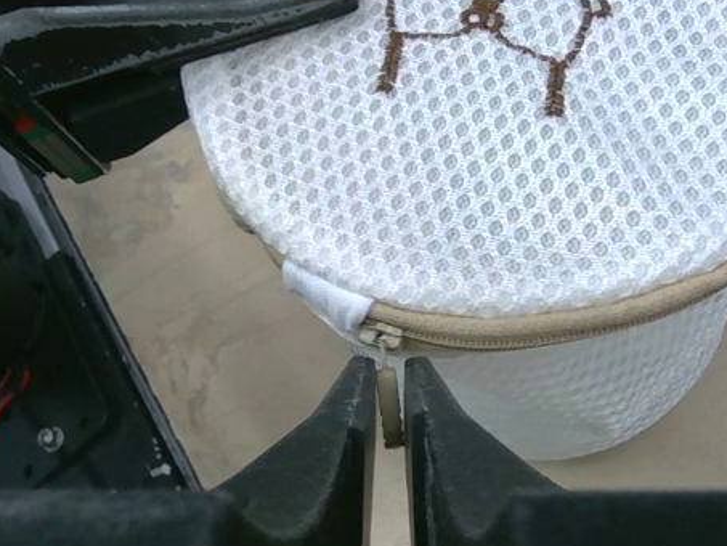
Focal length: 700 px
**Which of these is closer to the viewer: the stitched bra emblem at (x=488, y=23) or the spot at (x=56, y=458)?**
The stitched bra emblem at (x=488, y=23).

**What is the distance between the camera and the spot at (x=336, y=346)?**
13.5 inches.

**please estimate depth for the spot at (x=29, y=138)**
7.0 inches.

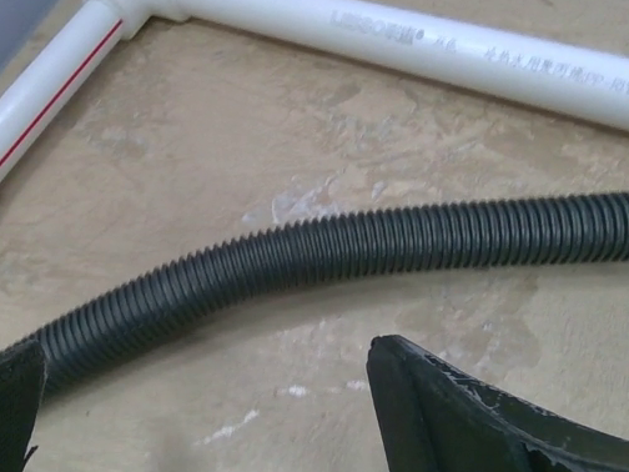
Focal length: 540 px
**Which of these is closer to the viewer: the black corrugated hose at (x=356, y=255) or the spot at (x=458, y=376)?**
The spot at (x=458, y=376).

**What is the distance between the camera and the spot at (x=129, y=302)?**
7.3 inches.

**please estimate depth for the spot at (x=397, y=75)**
10.5 inches.

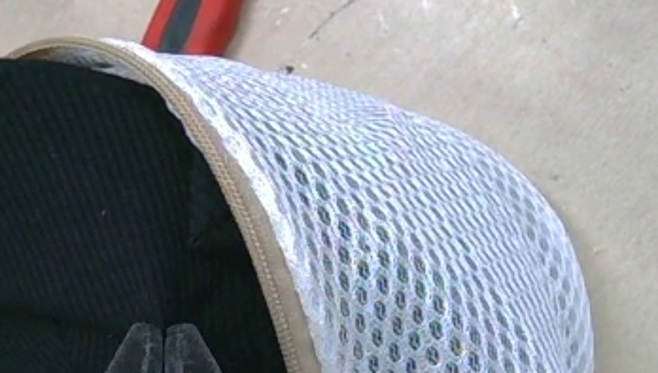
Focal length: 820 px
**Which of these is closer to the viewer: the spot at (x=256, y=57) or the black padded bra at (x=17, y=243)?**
The black padded bra at (x=17, y=243).

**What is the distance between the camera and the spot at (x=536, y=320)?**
7.4 inches.

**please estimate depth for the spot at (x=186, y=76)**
6.2 inches.

